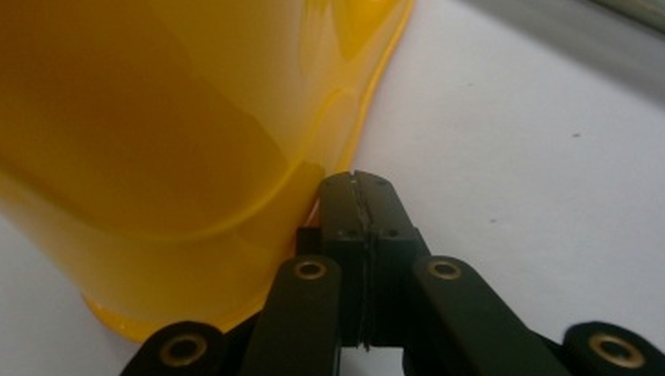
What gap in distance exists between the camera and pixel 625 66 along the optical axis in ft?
0.538

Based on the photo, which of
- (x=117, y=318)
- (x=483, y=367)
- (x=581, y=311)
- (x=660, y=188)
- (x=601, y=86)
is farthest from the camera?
(x=601, y=86)

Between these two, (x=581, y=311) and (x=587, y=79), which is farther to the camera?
(x=587, y=79)

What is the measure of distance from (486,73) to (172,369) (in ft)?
0.511

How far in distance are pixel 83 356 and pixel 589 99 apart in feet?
0.629

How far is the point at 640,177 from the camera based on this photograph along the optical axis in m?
0.137

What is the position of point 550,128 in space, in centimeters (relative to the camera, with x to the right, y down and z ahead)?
(8.0, -2.2, 14.8)

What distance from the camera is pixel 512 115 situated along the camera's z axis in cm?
15.1

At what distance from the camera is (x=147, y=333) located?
9.2 centimetres

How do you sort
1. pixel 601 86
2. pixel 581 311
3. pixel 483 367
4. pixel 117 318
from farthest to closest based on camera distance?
pixel 601 86 > pixel 581 311 > pixel 117 318 > pixel 483 367

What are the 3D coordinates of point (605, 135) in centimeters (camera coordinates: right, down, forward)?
(9.9, -1.9, 14.6)

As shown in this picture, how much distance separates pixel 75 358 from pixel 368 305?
0.086 metres

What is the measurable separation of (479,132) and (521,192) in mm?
27

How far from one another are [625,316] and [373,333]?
0.275 feet

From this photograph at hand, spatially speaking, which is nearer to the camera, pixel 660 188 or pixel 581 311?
pixel 581 311

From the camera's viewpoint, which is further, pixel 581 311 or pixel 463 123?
pixel 463 123

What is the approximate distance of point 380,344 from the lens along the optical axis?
0.077 meters

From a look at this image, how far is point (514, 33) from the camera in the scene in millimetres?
174

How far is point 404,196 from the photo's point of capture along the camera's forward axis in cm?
13.3

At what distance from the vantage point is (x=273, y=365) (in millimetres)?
50

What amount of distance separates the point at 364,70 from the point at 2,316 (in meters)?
0.141

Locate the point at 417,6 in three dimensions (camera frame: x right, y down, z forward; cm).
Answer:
(3.9, -8.5, 18.4)

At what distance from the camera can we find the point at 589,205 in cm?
13.2
